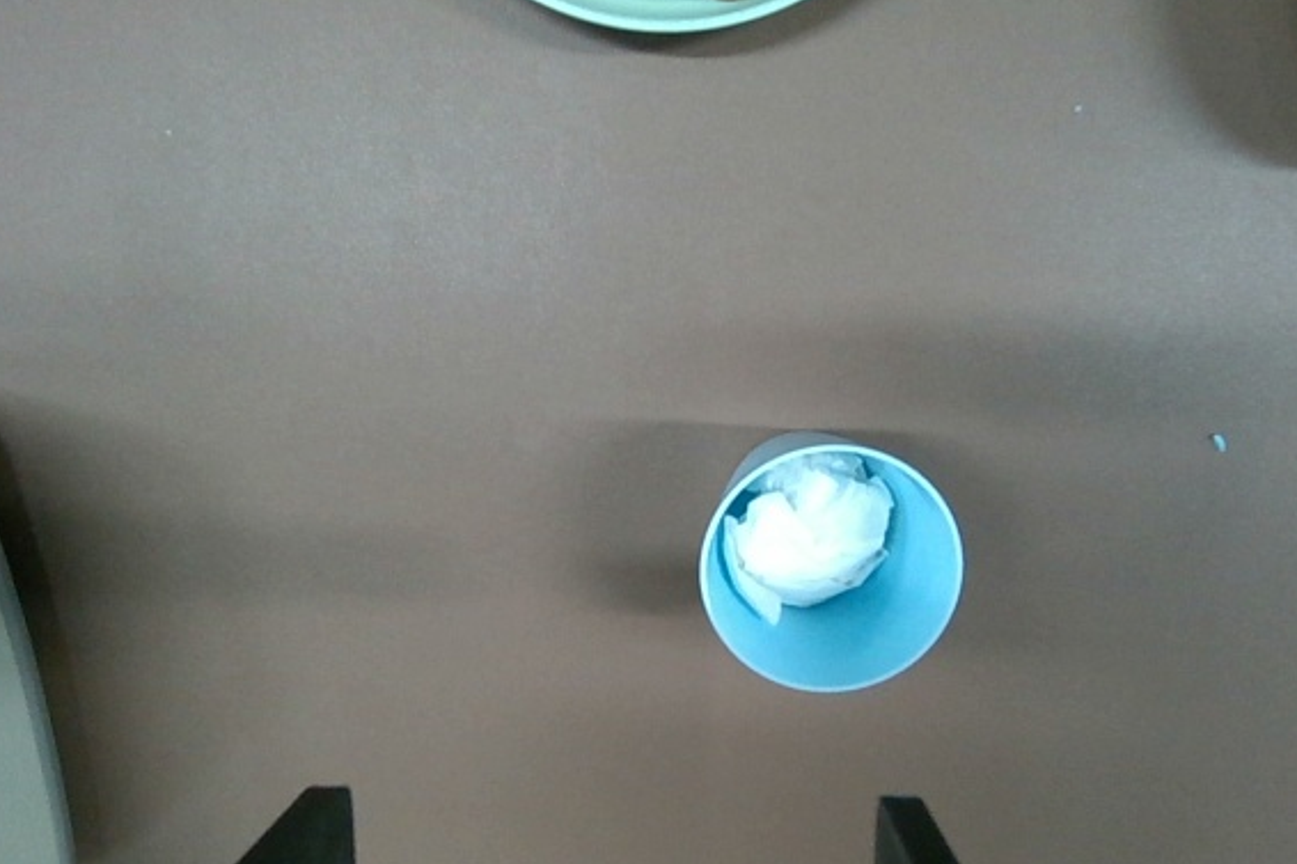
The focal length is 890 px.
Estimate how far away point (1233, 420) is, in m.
0.329
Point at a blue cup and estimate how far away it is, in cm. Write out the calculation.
Pixel: (855, 640)
Opposite edges: (715, 513), (946, 623)
Size in pixels = sqrt((946 - 715)^2 + (623 - 513)^2) = 256 px
Physical size: about 8.0 cm
Distance from the camera = focal length * physical size / size in pixels = 890 * 8.0 / 256 = 27.8 cm
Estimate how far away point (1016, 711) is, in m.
0.362
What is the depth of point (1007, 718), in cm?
36.3
